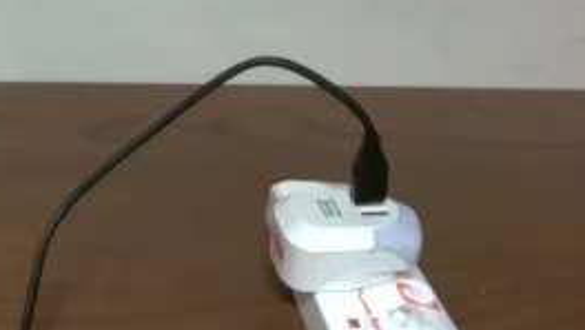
<question>What's the camera depth reading for the surface at (575, 266)?
A: 91 cm B: 46 cm C: 182 cm D: 363 cm</question>
<answer>B</answer>
<question>Please tell me the depth of the surface at (65, 27) as seen from the camera.
A: 58 cm B: 35 cm</question>
<answer>A</answer>
<question>In this picture, how far from the camera is the surface at (555, 249)?
A: 73 cm B: 47 cm</question>
<answer>B</answer>
